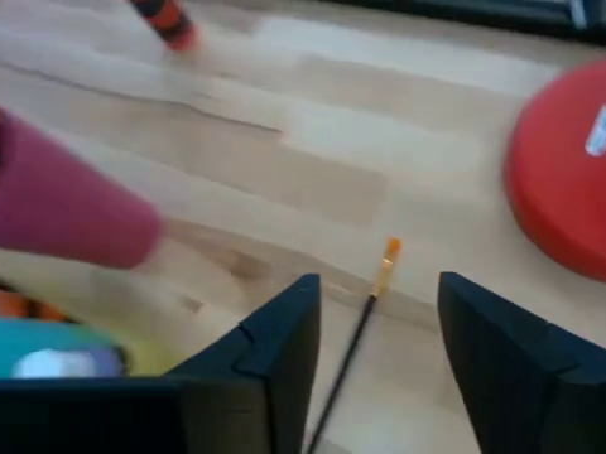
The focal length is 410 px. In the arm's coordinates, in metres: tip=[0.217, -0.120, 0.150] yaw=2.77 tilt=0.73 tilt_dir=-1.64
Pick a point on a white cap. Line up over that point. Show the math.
White cap: at (47, 363)
Where the gripper would land: (432, 334)
Error right in the image ≈ -0.171 m
Error up in the image ≈ -0.019 m
Image right, in the arm's axes = (cos(yaw), sin(yaw)) = (cos(2.77), sin(2.77)) = (-0.932, 0.363)
Image up, in the arm's axes = (-sin(yaw), cos(yaw)) = (-0.363, -0.932)
Move = error right · image right + error up · image up = -0.171 · (-0.932, 0.363) + (-0.019) · (-0.363, -0.932) = (0.166, -0.044) m
Target = tip + move = (0.217, -0.120) + (0.166, -0.044) = (0.383, -0.164) m
Length of the move = √(0.166² + (-0.044)²) = 0.172 m
Lined up to begin with (within 0.02 m)? 0.172 ≥ 0.02, so no
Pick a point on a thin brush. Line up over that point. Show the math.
Thin brush: at (390, 257)
Where the gripper would land: (432, 334)
Error right in the image ≈ -0.025 m
Error up in the image ≈ 0.049 m
Image right, in the arm's axes = (cos(yaw), sin(yaw)) = (cos(2.77), sin(2.77)) = (-0.932, 0.363)
Image up, in the arm's axes = (-sin(yaw), cos(yaw)) = (-0.363, -0.932)
Move = error right · image right + error up · image up = -0.025 · (-0.932, 0.363) + 0.049 · (-0.363, -0.932) = (0.006, -0.055) m
Target = tip + move = (0.217, -0.120) + (0.006, -0.055) = (0.223, -0.175) m
Length of the move = √(0.006² + (-0.055)²) = 0.055 m
Lined up to begin with (within 0.02 m)? 0.055 ≥ 0.02, so no
